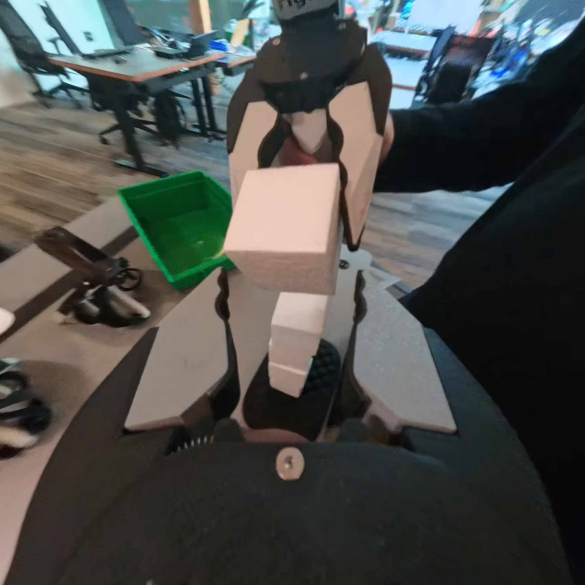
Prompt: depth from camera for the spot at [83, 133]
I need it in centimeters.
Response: 281.6 centimeters.

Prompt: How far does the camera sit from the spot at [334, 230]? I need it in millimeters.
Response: 116 millimeters.

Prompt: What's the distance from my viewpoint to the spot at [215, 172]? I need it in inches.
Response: 96.0 inches.

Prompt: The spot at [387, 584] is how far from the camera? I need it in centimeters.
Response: 3.7 centimeters.

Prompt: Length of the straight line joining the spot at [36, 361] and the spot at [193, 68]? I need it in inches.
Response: 111.3 inches.

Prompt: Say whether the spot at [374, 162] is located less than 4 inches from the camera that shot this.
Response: No.

